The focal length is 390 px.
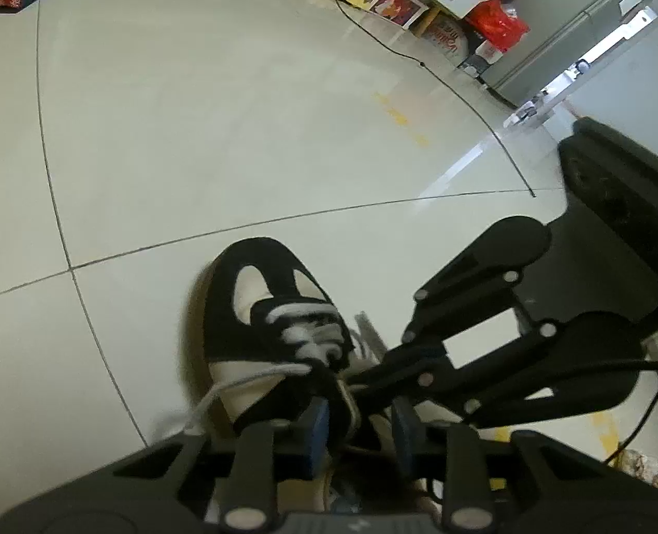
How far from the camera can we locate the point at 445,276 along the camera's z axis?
0.690ft

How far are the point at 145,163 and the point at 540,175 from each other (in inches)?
56.09

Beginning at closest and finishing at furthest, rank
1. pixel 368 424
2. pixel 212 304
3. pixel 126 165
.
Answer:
pixel 368 424 < pixel 212 304 < pixel 126 165

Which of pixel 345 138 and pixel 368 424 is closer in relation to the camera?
pixel 368 424

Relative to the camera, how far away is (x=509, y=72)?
167.6cm

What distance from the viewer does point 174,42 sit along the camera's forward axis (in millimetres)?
428

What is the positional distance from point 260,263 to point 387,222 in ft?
0.756

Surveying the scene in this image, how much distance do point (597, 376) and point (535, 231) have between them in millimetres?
95

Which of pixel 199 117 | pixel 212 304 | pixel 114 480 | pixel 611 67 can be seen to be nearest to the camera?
pixel 114 480

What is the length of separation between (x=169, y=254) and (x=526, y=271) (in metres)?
0.231

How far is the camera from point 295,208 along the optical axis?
1.213ft

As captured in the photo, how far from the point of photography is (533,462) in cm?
7.1

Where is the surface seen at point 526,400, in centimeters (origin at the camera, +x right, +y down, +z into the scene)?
(8.3, 5.5, 14.2)

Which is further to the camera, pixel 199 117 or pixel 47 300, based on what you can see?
pixel 199 117

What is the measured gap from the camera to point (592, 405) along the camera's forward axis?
0.411 feet

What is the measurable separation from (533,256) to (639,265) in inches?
2.45

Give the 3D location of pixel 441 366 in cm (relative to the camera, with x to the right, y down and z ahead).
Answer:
(5.4, 4.7, 17.5)

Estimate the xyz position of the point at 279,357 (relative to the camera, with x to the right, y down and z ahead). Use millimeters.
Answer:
(-27, 47, 201)

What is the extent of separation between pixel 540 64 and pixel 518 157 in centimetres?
92.0

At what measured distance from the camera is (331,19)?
90.3 cm

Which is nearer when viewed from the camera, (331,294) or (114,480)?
(114,480)

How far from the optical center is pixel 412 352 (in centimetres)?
19.1

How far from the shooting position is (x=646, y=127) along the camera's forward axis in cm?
223.0
